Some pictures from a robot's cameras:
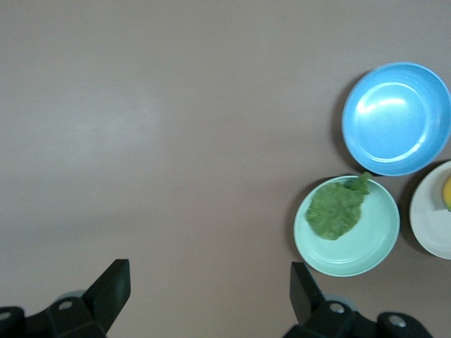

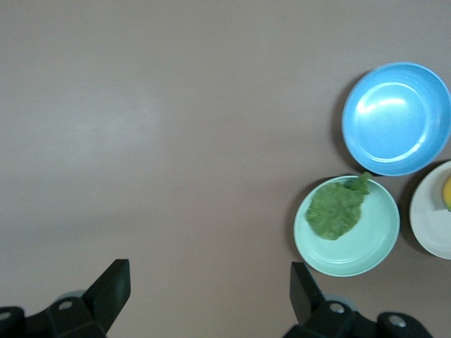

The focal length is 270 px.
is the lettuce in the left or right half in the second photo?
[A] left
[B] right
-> [B] right
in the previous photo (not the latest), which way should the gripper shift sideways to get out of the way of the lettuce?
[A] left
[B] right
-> [A] left
